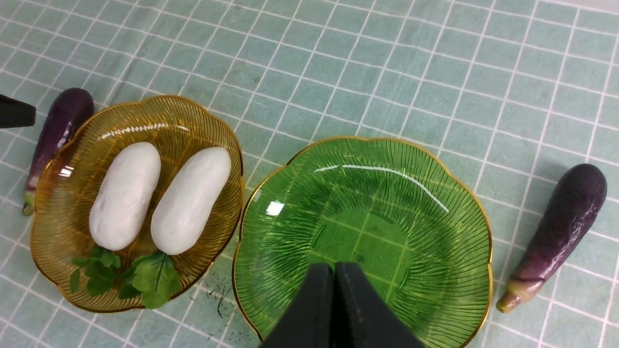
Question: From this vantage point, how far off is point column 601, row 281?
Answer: It's roughly 41.7 centimeters from the lens.

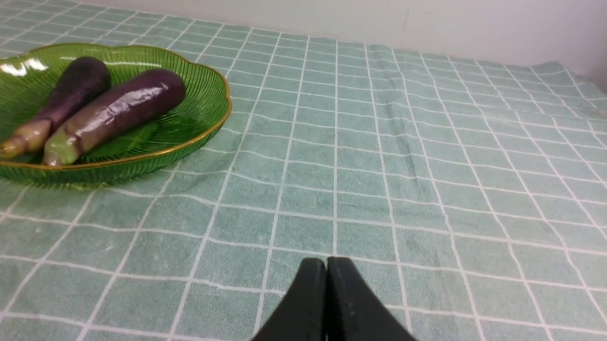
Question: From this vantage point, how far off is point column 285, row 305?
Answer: It's roughly 8.9 centimeters from the lens.

